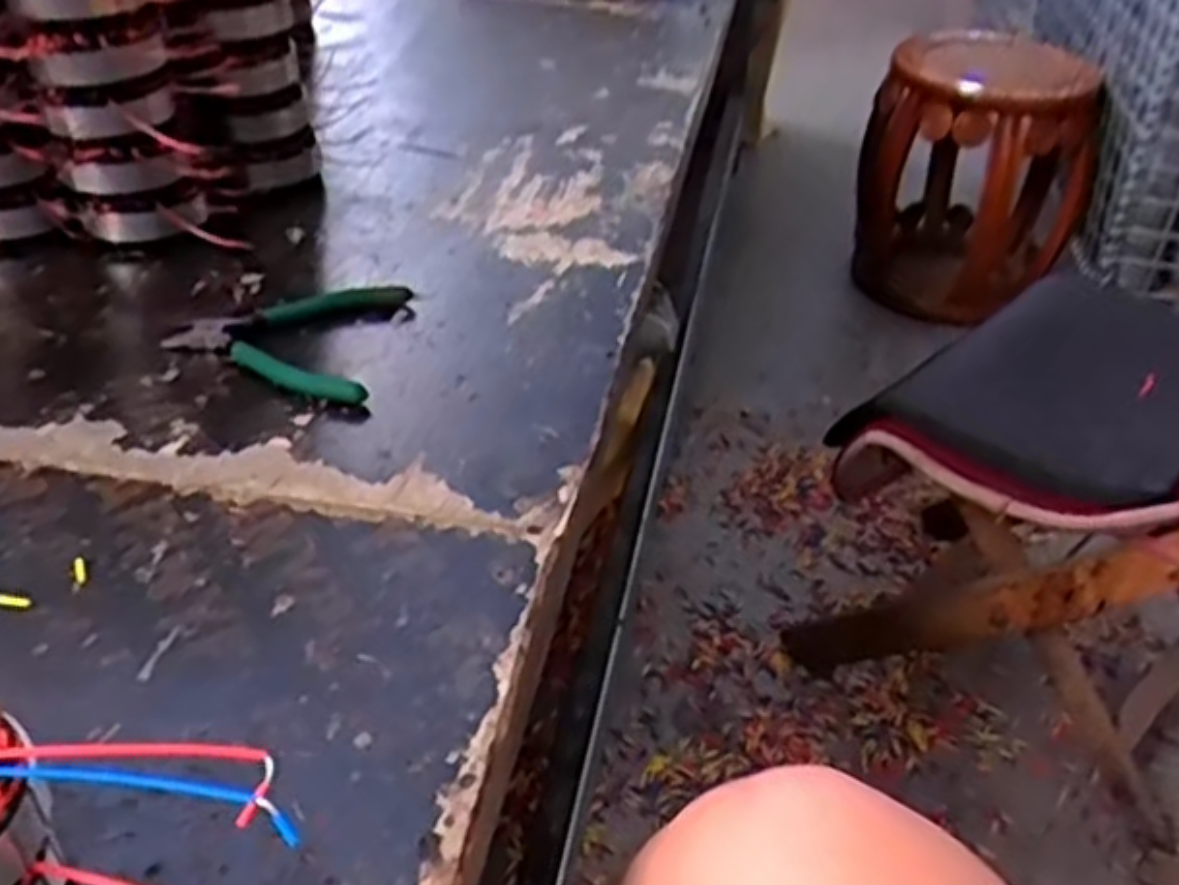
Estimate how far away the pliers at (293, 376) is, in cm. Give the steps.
Opposite edges: (163, 340), (364, 406)
Real size parallel to the image plane: about 13.1 cm
Apparent size = sqrt((364 - 163)^2 + (406 - 340)^2) = 212 px
Focal length: about 1130 px
Distance from the camera = focal length * real size / apparent size = 1130 * 13.1 / 212 = 69.8 cm
